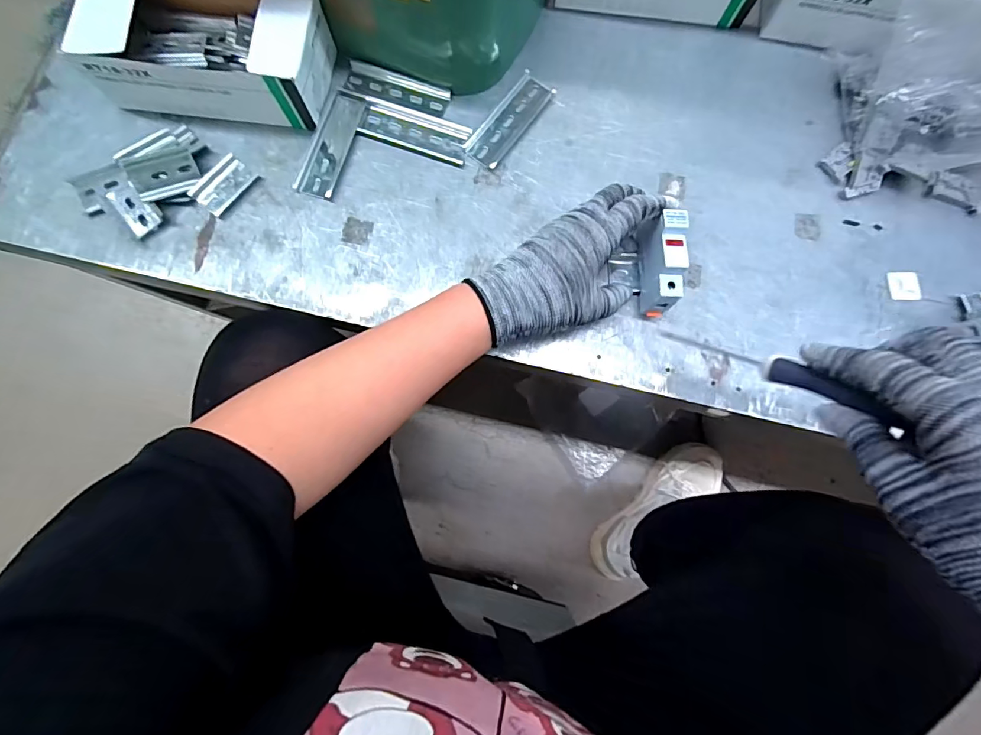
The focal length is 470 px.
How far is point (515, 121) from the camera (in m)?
0.44
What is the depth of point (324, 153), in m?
0.43
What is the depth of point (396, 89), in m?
0.44
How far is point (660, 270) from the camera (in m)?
0.36
